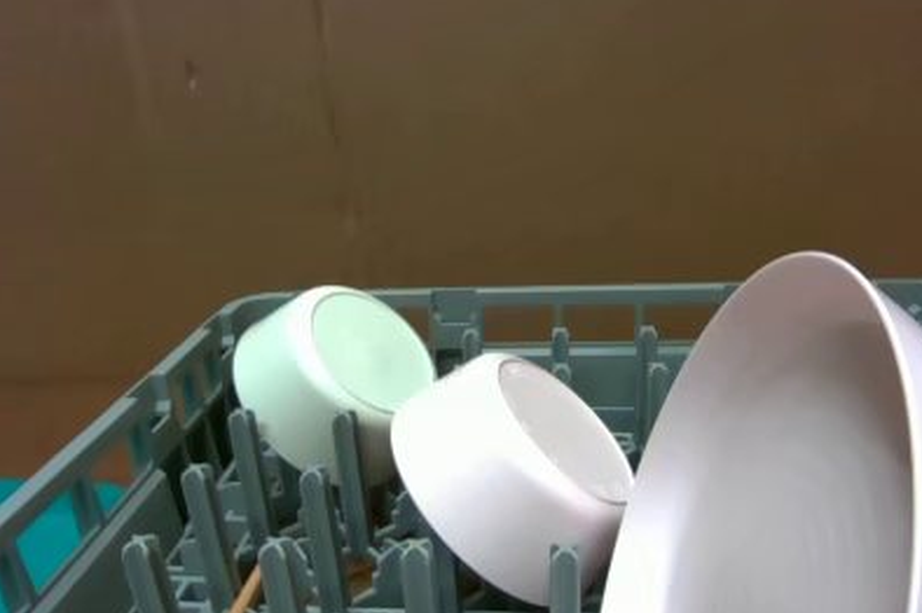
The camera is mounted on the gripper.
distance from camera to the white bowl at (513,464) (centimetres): 29.0
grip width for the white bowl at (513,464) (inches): 4.0
